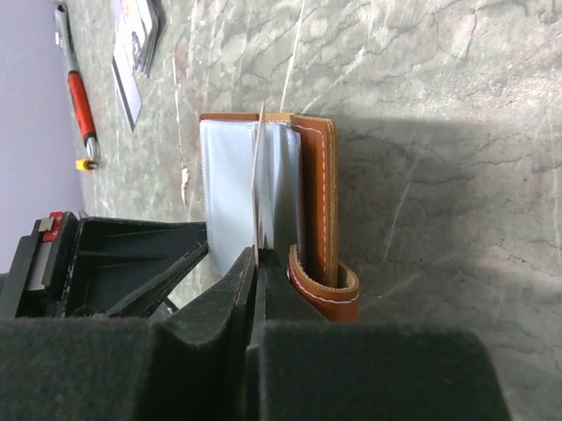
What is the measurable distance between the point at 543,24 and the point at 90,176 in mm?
635

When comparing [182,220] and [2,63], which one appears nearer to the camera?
[182,220]

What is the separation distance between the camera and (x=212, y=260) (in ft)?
0.77

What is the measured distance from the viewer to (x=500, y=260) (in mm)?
108

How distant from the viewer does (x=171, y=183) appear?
0.31 metres

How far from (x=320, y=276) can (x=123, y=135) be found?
1.157ft

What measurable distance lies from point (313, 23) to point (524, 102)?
0.288ft

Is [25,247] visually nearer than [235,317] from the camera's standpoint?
No

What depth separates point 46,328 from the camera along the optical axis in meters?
0.03

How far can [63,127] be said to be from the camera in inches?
27.44

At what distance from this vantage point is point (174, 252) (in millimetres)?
229

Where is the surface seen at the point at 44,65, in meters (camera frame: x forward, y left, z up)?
(0.659, 0.419, 0.257)

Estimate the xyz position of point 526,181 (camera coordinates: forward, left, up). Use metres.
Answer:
(0.100, -0.064, 0.007)

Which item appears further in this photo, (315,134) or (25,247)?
(25,247)

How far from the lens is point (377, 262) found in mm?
146

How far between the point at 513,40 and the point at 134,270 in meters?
0.21

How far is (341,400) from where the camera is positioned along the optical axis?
29 millimetres
